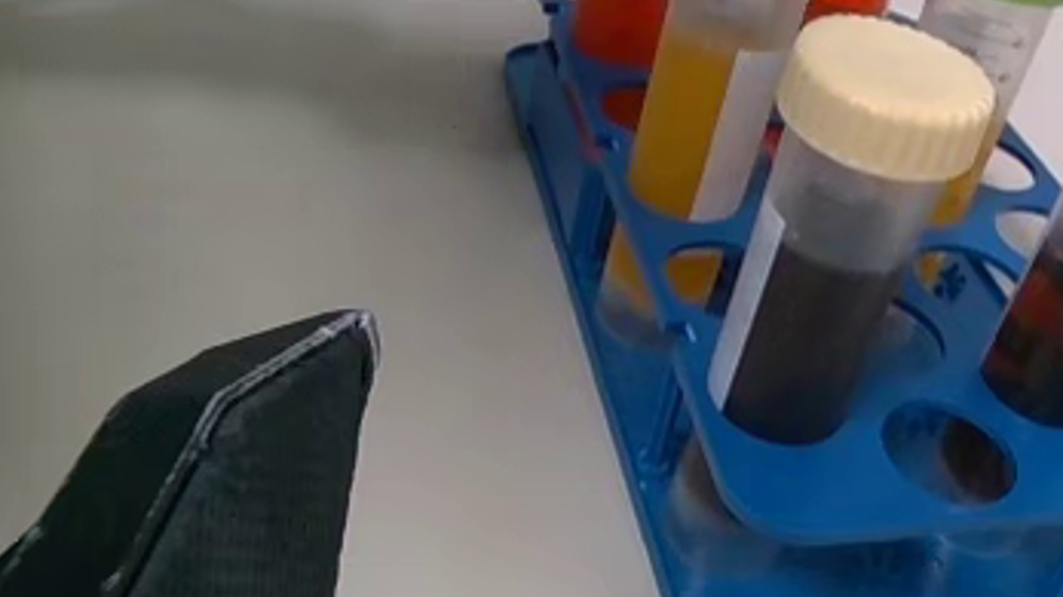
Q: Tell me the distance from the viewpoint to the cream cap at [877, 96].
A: 183 mm.
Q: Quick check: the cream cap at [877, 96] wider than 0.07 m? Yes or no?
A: No.
